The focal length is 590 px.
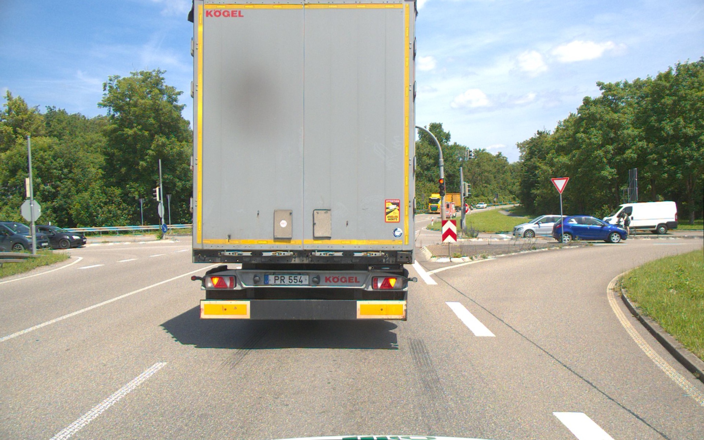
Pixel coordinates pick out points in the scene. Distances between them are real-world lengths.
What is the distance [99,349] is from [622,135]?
167 ft

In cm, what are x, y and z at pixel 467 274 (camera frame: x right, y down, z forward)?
(297, 150, 1602)

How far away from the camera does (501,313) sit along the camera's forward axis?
9.50m

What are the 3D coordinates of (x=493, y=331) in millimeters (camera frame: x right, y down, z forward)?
(1820, 1468, 7929)

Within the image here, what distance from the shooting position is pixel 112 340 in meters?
7.47

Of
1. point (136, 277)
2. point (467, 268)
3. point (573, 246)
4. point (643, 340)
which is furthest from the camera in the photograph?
point (573, 246)

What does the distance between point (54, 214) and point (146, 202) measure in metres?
12.4

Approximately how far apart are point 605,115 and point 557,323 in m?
46.7

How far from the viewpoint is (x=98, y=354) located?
6712 mm

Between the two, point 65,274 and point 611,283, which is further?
point 65,274

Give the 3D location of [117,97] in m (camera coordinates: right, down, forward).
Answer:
(-21.22, -10.01, 52.26)

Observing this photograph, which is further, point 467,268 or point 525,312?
point 467,268

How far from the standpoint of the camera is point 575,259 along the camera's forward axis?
20678 millimetres

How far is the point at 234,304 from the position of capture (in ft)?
22.3

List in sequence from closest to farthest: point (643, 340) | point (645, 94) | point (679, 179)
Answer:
point (643, 340) < point (645, 94) < point (679, 179)

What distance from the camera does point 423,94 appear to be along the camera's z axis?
658cm

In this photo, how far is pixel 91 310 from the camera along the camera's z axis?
986cm

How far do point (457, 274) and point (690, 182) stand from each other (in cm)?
4318

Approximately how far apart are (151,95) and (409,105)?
169 feet

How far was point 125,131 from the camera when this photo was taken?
52.4 metres

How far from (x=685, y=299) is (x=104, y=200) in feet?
175

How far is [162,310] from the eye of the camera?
9.89 meters

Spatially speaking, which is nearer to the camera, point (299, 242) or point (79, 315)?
point (299, 242)
